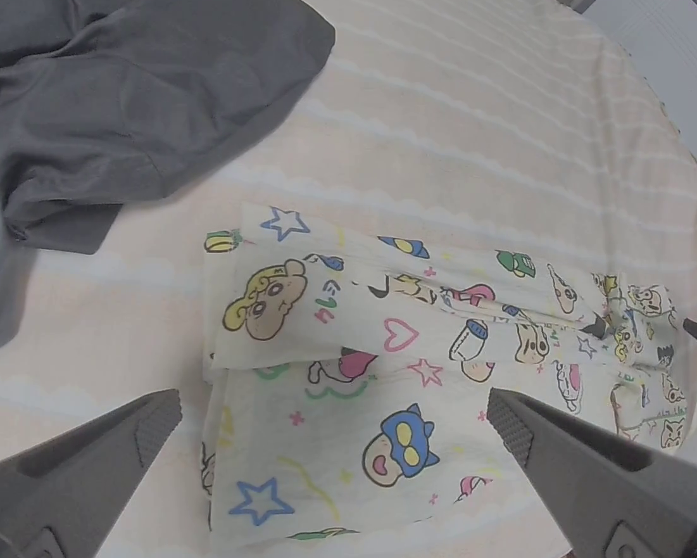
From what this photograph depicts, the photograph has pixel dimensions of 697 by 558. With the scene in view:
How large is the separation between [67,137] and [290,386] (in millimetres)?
166

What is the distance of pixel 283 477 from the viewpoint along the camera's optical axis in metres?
0.15

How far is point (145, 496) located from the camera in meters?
0.14

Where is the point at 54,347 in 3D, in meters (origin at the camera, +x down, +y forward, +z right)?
(0.042, 0.138, -0.156)

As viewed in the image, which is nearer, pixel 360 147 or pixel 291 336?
pixel 291 336

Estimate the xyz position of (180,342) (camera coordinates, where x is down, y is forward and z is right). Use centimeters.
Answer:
(3.7, 16.8, -9.2)

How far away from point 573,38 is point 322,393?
3.217 ft

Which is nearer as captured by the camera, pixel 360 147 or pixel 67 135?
pixel 67 135

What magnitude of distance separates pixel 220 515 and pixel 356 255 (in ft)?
0.52

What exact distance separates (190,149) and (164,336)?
4.17 inches

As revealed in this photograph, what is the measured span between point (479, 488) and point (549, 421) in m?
0.19

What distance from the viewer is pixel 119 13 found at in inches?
5.27

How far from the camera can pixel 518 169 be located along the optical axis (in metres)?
0.34

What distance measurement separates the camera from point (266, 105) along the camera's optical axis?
0.689ft

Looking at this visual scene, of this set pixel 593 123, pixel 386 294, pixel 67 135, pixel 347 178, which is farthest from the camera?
pixel 593 123

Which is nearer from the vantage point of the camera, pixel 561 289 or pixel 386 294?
pixel 386 294

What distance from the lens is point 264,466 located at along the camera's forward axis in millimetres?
146

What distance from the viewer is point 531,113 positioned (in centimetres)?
40.6

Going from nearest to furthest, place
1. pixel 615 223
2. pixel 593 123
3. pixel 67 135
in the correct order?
pixel 67 135 < pixel 615 223 < pixel 593 123

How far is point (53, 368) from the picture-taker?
0.14 meters

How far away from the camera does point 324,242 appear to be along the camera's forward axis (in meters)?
0.20

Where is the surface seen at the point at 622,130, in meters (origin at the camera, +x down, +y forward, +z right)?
(-0.284, 0.517, 0.575)

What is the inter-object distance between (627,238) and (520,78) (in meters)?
0.31
